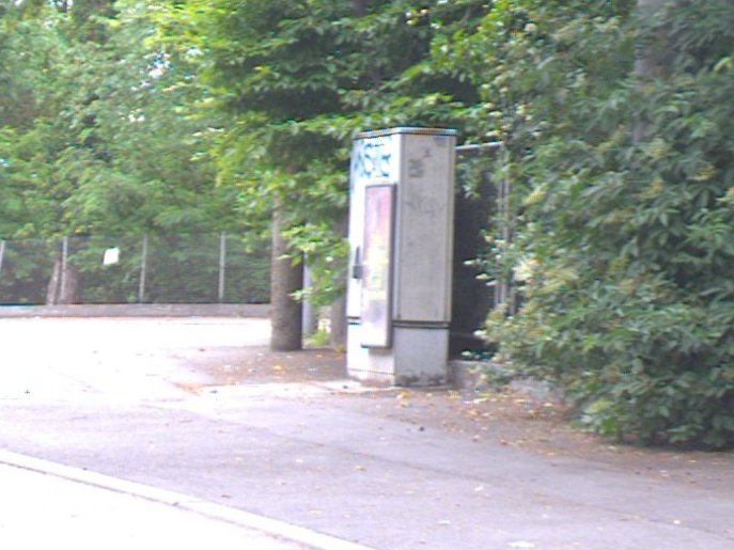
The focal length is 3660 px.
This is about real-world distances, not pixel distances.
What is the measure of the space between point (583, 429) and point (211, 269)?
40067 mm

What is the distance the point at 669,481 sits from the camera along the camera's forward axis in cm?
1474

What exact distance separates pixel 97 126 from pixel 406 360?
3962 centimetres

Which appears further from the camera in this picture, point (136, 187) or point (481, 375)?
point (136, 187)

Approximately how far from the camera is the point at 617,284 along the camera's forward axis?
15824 mm

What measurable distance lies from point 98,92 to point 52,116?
6329mm

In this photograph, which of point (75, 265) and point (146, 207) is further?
point (75, 265)

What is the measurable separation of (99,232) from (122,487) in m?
44.7

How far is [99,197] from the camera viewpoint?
59377mm

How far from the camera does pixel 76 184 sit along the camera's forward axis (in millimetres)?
59677

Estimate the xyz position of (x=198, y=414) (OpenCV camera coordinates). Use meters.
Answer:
(-0.83, 0.68, 18.03)

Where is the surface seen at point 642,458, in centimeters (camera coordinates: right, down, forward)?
(117, 77, 1558)

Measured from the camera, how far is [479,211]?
64.6 ft

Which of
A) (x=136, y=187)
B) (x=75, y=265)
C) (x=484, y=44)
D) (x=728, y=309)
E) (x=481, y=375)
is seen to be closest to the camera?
(x=728, y=309)

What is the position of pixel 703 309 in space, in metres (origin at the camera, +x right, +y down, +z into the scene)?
(1.43, 0.14, 15.61)

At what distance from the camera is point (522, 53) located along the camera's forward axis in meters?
18.6

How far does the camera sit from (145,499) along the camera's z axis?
1413cm

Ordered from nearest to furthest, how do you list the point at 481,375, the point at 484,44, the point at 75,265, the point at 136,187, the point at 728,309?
the point at 728,309 → the point at 481,375 → the point at 484,44 → the point at 136,187 → the point at 75,265

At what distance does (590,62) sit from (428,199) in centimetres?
260

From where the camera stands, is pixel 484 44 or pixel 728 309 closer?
pixel 728 309

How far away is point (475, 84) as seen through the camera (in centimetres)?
2115

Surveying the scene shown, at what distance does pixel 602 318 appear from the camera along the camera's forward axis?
15.9 metres

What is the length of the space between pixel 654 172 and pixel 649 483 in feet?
7.51
